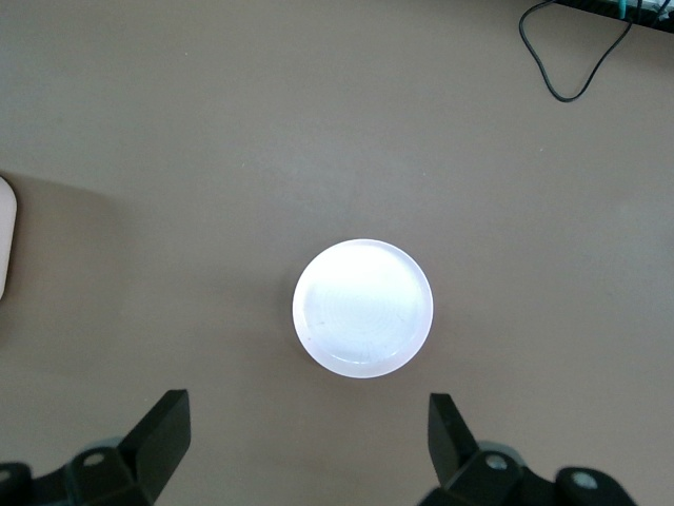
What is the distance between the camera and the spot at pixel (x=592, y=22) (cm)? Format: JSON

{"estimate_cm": 52.7}

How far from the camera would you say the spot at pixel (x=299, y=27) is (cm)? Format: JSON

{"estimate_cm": 52.5}

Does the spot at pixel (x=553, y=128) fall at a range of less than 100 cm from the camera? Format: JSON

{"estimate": true}

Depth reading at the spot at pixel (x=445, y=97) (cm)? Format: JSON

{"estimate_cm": 53.3}

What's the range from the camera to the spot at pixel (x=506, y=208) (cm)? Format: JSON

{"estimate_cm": 54.3}

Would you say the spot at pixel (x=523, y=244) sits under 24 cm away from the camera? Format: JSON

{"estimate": false}

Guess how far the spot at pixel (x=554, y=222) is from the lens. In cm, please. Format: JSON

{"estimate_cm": 54.5}

